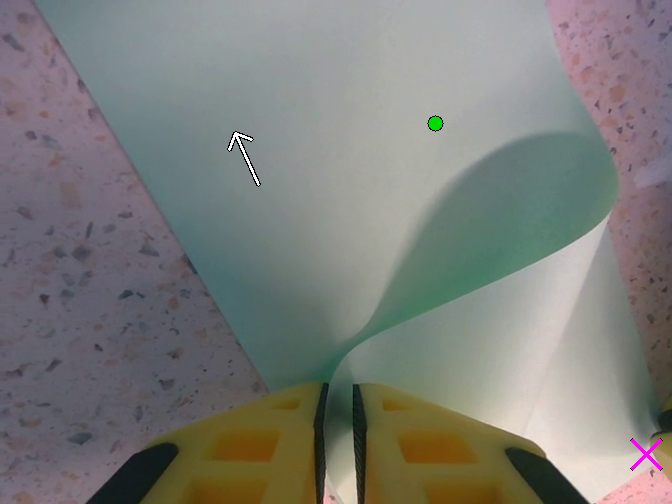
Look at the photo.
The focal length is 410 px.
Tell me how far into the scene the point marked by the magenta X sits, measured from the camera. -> 12.5 centimeters from the camera.
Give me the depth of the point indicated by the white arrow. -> Maybe 8.3 centimeters.
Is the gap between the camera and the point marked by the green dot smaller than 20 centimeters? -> Yes.
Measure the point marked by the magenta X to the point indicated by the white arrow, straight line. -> Somewhere around 15.1 centimeters.
